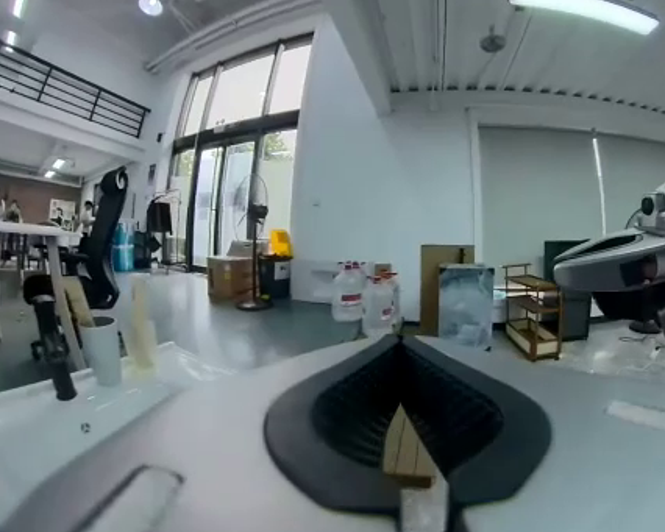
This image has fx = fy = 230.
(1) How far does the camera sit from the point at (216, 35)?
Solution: 119.6 inches
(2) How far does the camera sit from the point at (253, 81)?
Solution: 136.2 inches
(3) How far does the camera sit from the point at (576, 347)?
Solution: 54.9 inches
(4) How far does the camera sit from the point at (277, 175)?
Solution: 131.7 inches
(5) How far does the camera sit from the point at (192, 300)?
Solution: 106.3 inches
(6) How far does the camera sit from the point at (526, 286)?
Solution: 61.8 inches
